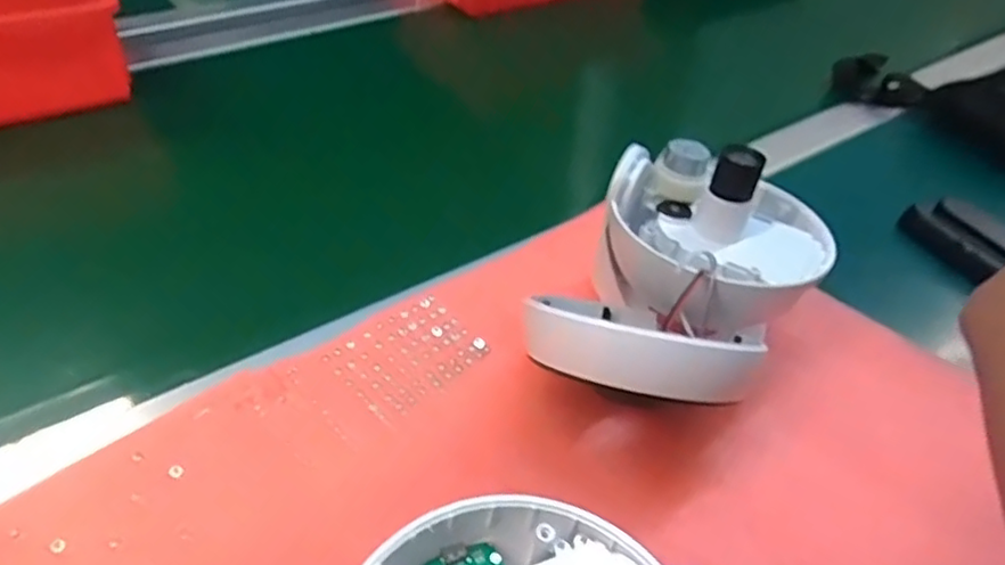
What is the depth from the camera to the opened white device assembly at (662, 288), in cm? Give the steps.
Edges: (761, 152), (606, 387)
True span across the view ~ 14.8 cm
Span in pixels = sqrt((761 - 606)**2 + (387 - 152)**2) = 282 px
Focal length ~ 700 px
Depth = focal length * true span / span in pixels = 700 * 14.8 / 282 = 36.7 cm
